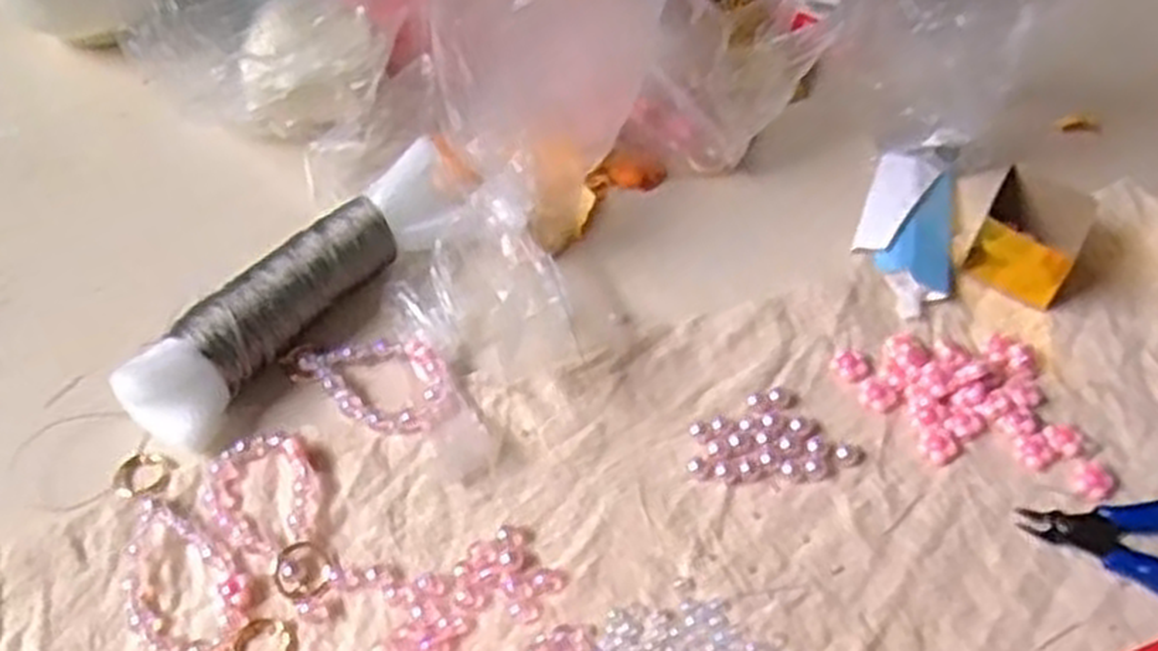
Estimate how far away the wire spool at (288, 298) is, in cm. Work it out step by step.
Opposite edges: (130, 415), (439, 161)
True size ≈ 18.4 cm
Size in pixels = √((439 - 130)² + (415 - 161)²) = 400 px
Focal length ≈ 1030 px
Depth = focal length · true size / size in pixels = 1030 · 18.4 / 400 = 47.4 cm
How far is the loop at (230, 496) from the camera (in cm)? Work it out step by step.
Opposite edges: (267, 434), (268, 558)
True size ≈ 5.0 cm
Size in pixels = √((268 - 267)² + (558 - 434)²) = 124 px
Depth = focal length · true size / size in pixels = 1030 · 5.0 / 124 = 41.5 cm
